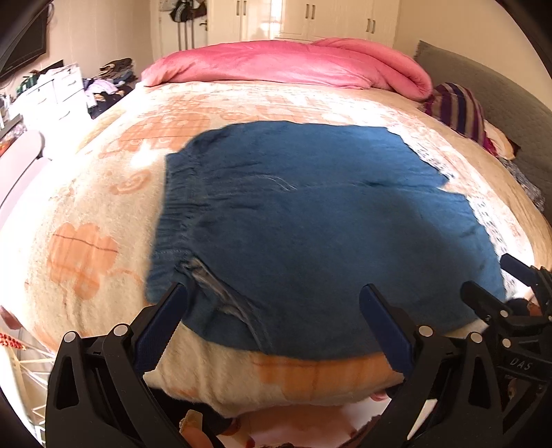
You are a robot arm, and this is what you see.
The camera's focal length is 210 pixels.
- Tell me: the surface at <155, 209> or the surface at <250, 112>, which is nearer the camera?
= surface at <155, 209>
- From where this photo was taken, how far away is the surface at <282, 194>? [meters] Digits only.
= 0.222
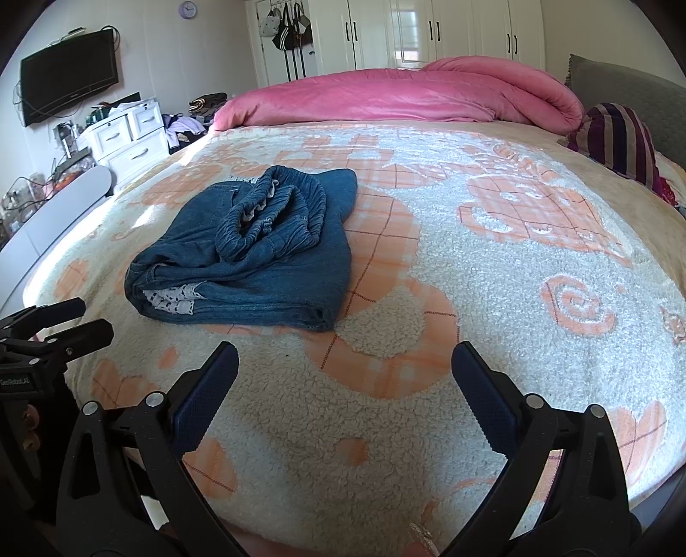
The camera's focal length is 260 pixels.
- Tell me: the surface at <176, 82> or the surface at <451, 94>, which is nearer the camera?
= surface at <451, 94>
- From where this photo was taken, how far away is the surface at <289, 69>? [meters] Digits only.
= 2.546
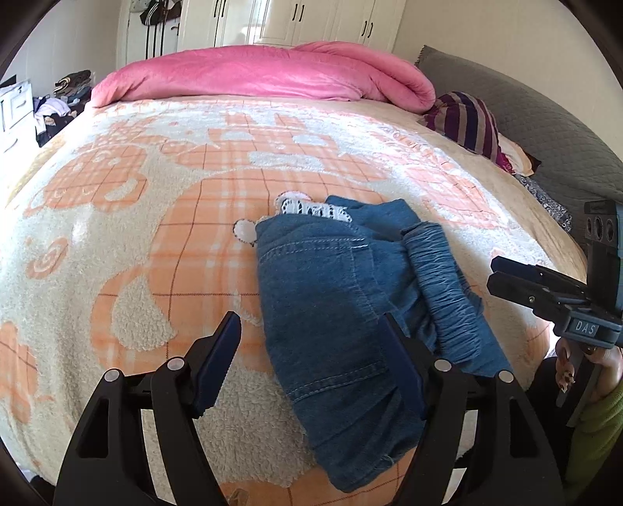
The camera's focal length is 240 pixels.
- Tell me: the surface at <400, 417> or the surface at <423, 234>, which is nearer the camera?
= surface at <400, 417>
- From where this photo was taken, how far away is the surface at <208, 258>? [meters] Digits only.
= 0.187
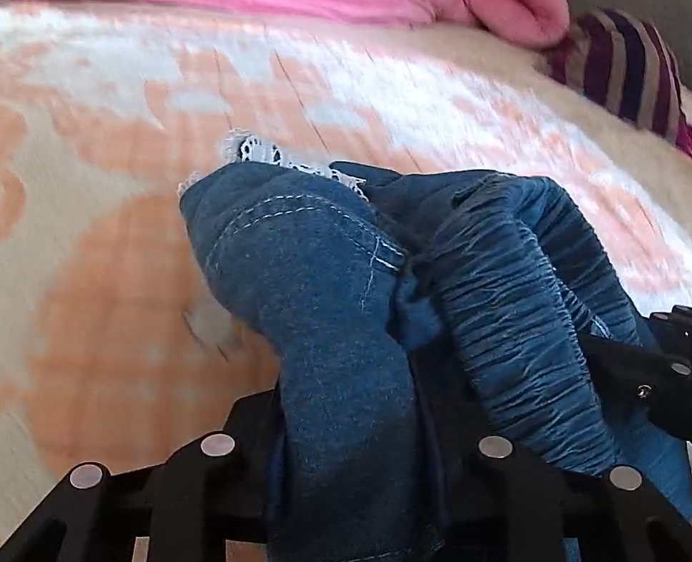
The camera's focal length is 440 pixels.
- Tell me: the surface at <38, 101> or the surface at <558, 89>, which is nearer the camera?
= surface at <38, 101>
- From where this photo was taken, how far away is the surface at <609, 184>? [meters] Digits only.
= 0.453
